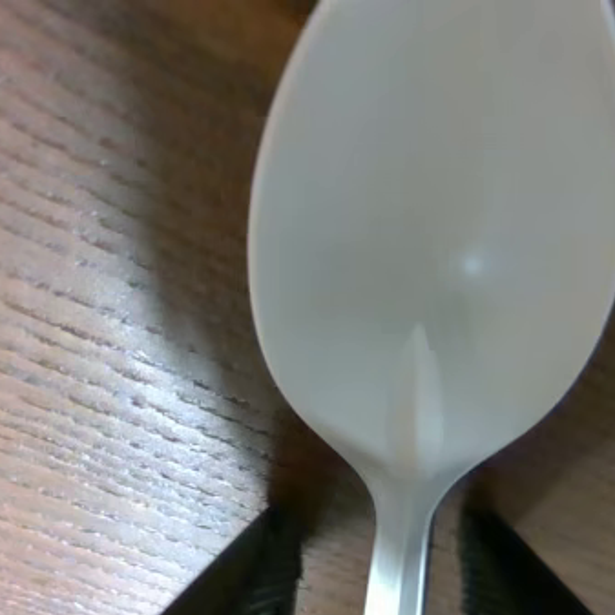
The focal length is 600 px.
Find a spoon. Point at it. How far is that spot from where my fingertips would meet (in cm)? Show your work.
Where the fingertips would meet: pixel (365, 540), depth ≈ 9.5 cm
Spoon: pixel (446, 179), depth ≈ 6.2 cm
Forward = object depth - fingertip depth = 6.2 - 9.5 = -3.3 cm
Right of the fingertips ≈ 0.9 cm
Down from the fingertips ≈ -4.9 cm
Distance = √(forward² + right² + down²) = √((-3.3)² + 0.9² + (-4.9)²) = 6.0 cm
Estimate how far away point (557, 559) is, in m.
0.10
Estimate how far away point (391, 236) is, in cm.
6.5
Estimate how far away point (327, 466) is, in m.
0.09
